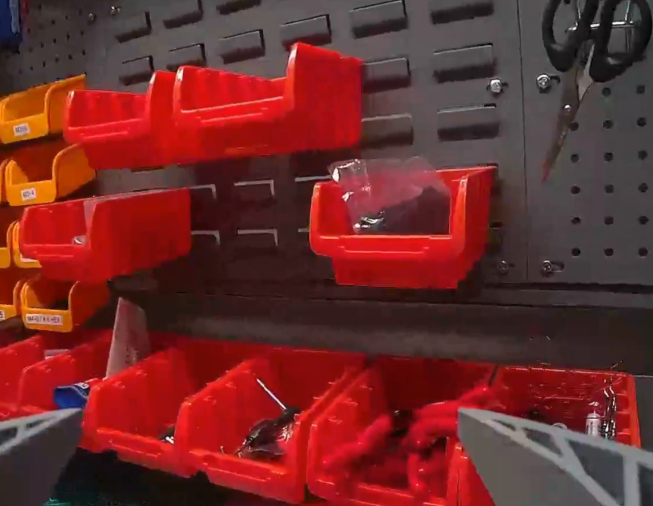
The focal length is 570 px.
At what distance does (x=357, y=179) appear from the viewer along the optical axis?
15.93 inches

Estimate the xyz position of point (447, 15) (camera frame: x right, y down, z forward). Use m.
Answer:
(0.105, -0.203, 0.482)

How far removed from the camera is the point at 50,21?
2.220ft

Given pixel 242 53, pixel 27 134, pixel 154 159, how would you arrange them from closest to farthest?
1. pixel 154 159
2. pixel 242 53
3. pixel 27 134

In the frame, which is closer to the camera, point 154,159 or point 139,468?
point 154,159

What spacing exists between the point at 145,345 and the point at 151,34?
0.354m

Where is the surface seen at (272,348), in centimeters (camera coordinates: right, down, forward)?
(-5.2, 9.5, 56.0)

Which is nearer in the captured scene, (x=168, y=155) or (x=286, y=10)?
(x=168, y=155)

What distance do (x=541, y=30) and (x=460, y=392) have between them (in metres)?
0.295

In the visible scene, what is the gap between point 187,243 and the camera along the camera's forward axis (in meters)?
0.613

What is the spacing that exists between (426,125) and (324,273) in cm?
17.2

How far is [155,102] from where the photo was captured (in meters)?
0.429

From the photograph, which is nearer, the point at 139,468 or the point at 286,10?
the point at 286,10

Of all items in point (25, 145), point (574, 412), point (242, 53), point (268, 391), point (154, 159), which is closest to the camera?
point (574, 412)

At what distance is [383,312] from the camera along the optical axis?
0.554m

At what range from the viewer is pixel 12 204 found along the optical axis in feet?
2.082

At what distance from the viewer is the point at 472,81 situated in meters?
0.484

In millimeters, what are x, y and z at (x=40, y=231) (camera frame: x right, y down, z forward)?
(-283, -22, 531)

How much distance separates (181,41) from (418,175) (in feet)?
1.067

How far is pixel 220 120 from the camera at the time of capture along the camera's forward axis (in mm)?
404

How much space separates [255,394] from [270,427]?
3.7cm

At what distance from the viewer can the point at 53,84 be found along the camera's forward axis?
664 mm

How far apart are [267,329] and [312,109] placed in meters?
0.281
